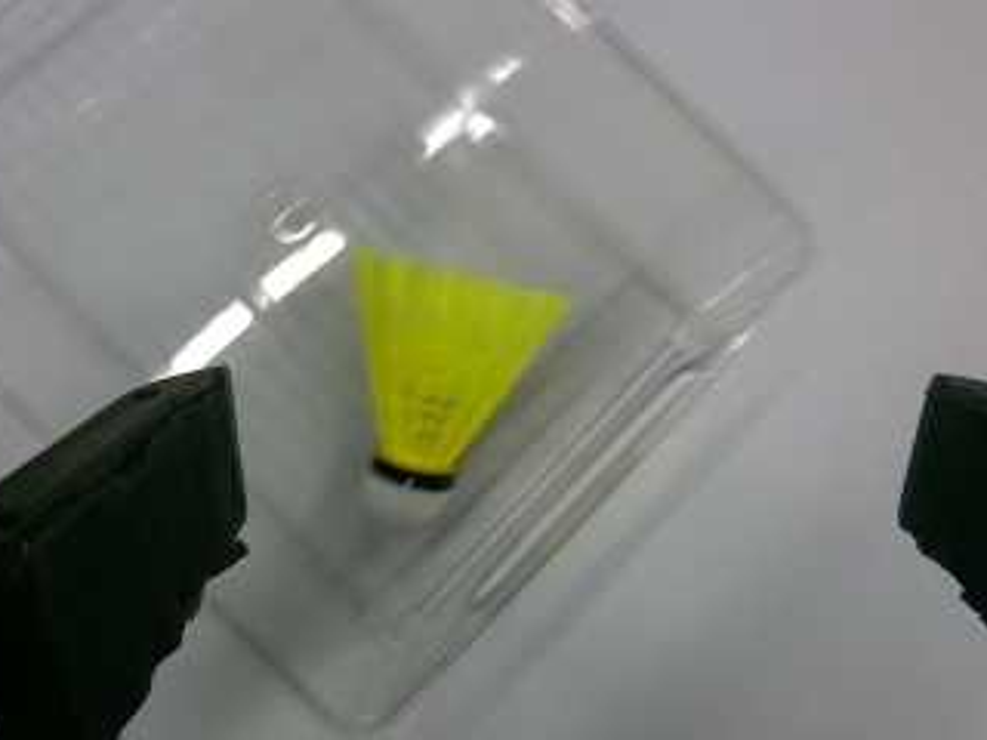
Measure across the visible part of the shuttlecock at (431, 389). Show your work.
Actual size ≈ 8.4 cm
Edges: (399, 524), (460, 272)
Size in pixels = √((460 − 399)² + (524 − 272)²) = 259 px
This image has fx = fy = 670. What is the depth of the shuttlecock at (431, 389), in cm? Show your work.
Distance = focal length × actual size ÷ size in pixels = 670 × 8.4 ÷ 259 = 21.7 cm
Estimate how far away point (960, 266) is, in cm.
24.7
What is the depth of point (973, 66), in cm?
25.7
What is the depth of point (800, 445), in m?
0.233
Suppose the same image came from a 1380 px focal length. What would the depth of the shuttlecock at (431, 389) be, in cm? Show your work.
Distance = focal length × actual size ÷ size in pixels = 1380 × 8.4 ÷ 259 = 44.8 cm
